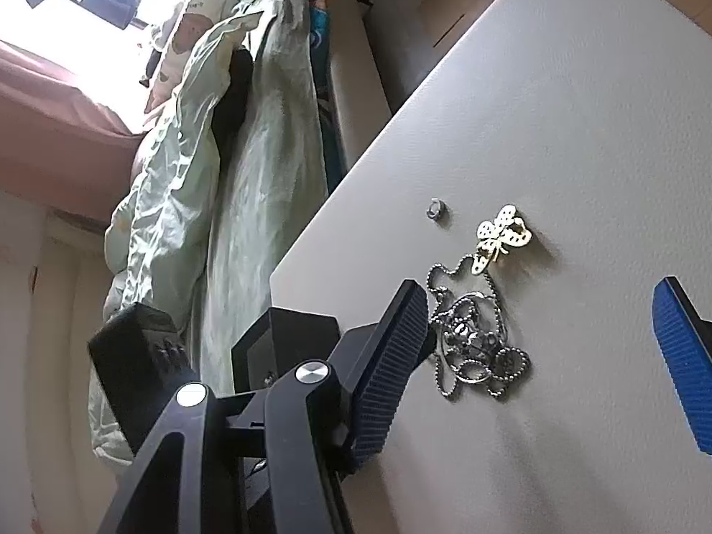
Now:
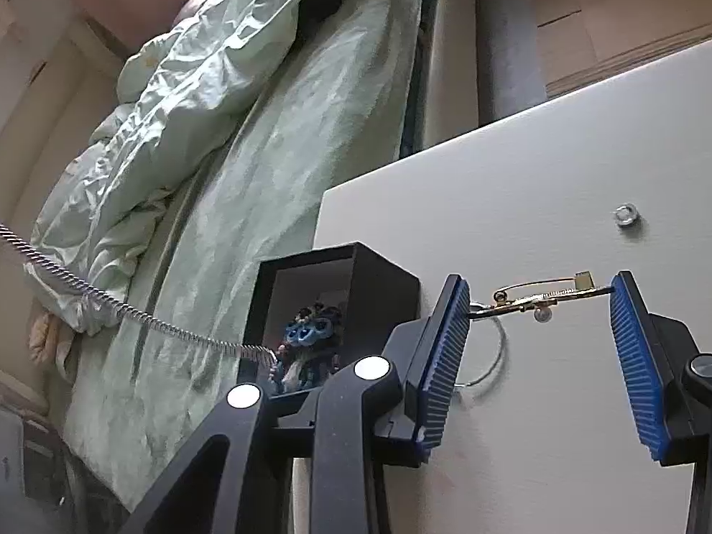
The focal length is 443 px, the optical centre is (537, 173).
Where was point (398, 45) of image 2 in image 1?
[302, 126]
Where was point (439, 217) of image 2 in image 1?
[335, 263]
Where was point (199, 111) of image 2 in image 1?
[172, 252]
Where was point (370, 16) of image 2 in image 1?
[268, 112]
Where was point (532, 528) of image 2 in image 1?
[451, 487]
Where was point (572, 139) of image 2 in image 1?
[395, 161]
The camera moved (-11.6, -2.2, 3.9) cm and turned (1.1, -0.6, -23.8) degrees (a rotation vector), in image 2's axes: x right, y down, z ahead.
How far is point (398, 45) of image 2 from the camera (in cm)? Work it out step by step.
Match in image 1: (302, 126)
Lens distortion: too large to triangulate
Estimated depth ≈ 64.1 cm
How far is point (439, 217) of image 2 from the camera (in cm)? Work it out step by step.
Match in image 1: (335, 263)
Lens distortion: too large to triangulate
Estimated depth ≈ 29.9 cm
